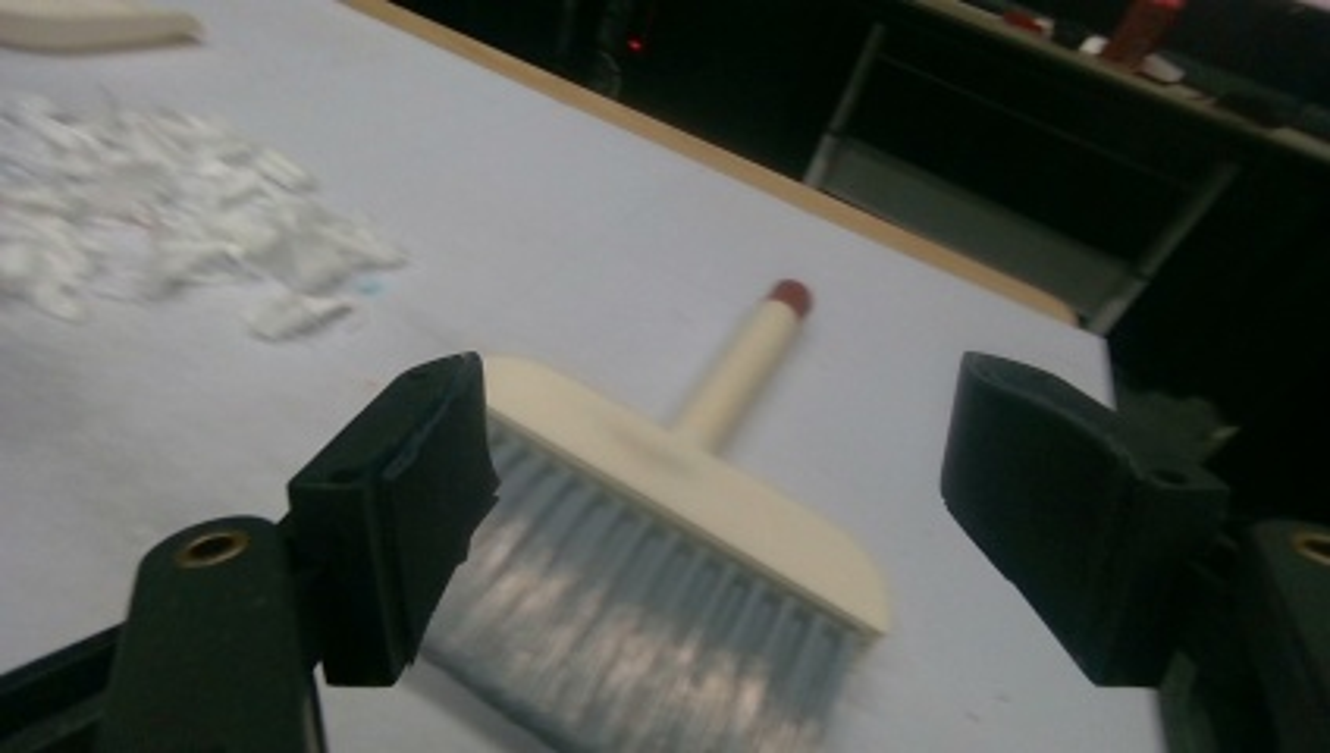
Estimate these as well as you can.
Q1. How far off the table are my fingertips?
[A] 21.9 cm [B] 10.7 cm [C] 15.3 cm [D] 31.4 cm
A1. [B]

